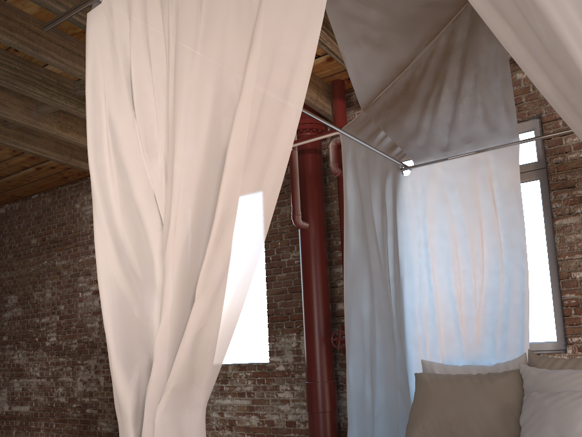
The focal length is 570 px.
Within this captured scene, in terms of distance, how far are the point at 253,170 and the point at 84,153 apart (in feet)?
18.8

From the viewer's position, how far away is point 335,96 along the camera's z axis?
518cm

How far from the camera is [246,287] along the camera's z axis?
4.52 feet

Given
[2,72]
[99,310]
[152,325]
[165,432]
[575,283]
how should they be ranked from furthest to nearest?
1. [99,310]
2. [2,72]
3. [575,283]
4. [152,325]
5. [165,432]

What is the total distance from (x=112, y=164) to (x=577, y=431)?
214 cm

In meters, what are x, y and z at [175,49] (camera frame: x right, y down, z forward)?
(-0.29, -0.41, 1.45)

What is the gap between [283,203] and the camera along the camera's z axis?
5662mm

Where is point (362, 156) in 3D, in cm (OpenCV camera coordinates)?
(38, -33, 309)

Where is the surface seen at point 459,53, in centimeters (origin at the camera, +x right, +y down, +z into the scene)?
(81, -79, 278)

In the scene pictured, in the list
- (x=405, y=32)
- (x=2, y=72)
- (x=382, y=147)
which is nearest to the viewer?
(x=405, y=32)

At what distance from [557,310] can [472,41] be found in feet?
7.60

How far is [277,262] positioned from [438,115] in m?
2.85

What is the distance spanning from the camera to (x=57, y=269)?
774 centimetres

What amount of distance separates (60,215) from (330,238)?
437cm

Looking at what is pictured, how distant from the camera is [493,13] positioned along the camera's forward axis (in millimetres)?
1062

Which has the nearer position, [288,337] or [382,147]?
[382,147]

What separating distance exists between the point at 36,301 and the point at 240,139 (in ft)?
24.9

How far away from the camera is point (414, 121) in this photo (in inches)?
121

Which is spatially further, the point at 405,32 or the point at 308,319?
the point at 308,319

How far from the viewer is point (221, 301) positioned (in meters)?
1.34

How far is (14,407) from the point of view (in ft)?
25.9

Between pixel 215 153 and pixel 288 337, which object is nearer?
pixel 215 153

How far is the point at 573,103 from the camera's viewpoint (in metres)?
0.93
